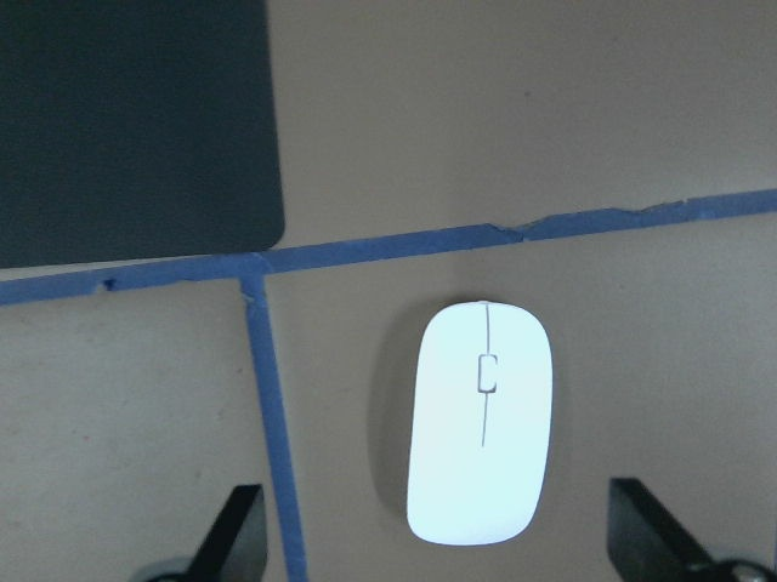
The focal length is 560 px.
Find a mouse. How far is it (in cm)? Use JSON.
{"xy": [483, 372], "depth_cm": 22.5}
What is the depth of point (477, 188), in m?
0.23
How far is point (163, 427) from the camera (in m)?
0.24
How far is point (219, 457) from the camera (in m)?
0.25
